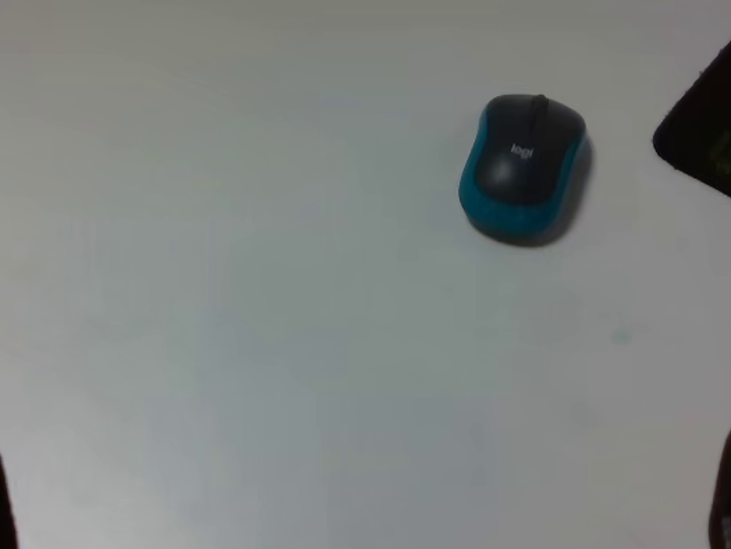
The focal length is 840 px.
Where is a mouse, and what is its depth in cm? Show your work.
Location: (520, 173)
Edge pixels: (501, 240), (540, 95)
Size in the image = √((540 - 501)² + (240 - 95)²) = 150 px
True size ≈ 8.1 cm
Depth = focal length × true size / size in the image = 840 × 8.1 / 150 = 45.4 cm
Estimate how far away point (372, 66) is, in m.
0.527
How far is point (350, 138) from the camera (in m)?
0.497
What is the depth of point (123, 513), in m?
0.387
